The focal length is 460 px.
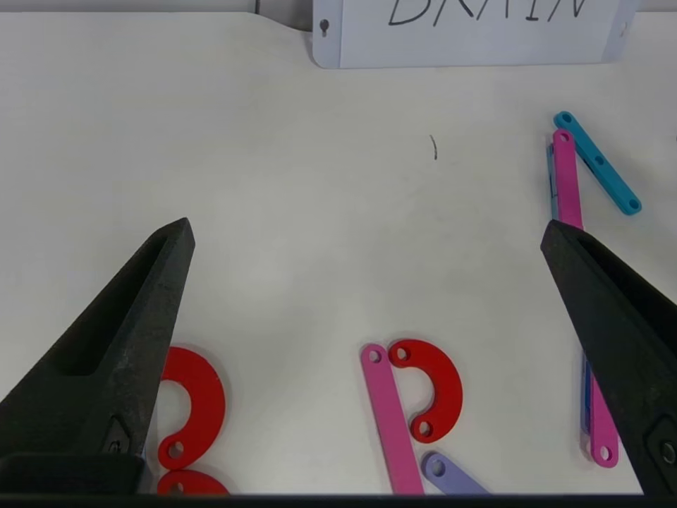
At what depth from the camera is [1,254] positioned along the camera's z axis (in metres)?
0.287

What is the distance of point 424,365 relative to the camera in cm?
31.5

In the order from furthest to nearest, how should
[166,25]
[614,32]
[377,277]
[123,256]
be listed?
[614,32] > [166,25] > [377,277] > [123,256]

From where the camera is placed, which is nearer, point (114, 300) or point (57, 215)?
point (114, 300)

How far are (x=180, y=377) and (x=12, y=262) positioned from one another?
133 mm

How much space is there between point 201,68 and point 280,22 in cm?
9.4

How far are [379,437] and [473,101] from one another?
1.019 feet

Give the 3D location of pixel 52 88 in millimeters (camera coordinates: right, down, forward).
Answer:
(-217, -126, 339)

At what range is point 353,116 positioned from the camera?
0.390m

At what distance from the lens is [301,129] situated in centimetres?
37.3

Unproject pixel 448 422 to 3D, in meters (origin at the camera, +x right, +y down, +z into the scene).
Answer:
(0.074, 0.112, 0.304)

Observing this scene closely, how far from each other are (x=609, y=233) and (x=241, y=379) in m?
0.337

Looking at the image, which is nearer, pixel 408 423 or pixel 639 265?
pixel 408 423

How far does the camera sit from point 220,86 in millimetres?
372

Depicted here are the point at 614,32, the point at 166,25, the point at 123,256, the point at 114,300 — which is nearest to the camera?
the point at 114,300

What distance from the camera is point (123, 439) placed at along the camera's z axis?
7.9 cm

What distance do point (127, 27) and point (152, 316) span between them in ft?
1.230

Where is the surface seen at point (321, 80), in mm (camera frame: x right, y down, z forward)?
(-14, -152, 398)

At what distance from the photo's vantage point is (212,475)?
26.7cm

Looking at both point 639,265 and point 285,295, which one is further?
point 639,265

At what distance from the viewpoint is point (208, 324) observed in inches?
11.75

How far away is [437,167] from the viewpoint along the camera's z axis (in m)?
0.388

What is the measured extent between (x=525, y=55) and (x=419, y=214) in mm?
224
